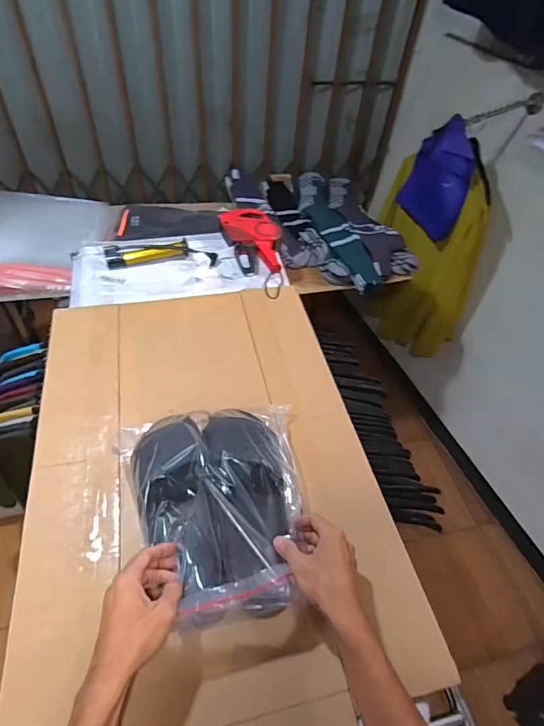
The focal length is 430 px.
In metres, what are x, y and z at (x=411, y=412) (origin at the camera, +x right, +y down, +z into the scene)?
(0.580, 0.207, 1.815)

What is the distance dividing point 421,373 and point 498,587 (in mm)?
853

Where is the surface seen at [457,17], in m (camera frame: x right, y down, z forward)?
(0.667, -1.241, 1.564)

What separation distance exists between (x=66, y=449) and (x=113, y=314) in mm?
312

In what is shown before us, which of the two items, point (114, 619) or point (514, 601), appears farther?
point (514, 601)

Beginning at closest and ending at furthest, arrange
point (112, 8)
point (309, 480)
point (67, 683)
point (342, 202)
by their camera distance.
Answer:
point (67, 683), point (309, 480), point (342, 202), point (112, 8)

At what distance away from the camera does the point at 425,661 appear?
1.662 feet

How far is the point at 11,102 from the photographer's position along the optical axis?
168.7 centimetres

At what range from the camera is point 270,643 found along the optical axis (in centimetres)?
51.9

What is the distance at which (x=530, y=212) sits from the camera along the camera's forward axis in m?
1.437

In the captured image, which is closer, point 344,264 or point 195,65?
point 344,264

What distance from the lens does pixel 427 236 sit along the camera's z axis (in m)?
1.515

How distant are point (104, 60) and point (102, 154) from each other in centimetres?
34.6

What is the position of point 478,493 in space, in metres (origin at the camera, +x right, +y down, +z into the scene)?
(0.798, 0.507, 1.682)

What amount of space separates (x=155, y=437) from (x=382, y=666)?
39.3 centimetres

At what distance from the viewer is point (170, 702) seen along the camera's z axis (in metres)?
0.478

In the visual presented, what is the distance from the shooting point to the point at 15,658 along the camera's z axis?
495mm

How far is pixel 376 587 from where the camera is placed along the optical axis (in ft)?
1.843

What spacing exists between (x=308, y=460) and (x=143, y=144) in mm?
1754

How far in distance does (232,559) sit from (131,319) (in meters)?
0.525

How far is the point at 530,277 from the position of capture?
154.7 cm

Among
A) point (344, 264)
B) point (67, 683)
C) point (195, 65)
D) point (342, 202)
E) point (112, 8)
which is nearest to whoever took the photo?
point (67, 683)

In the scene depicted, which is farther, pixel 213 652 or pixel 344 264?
pixel 344 264
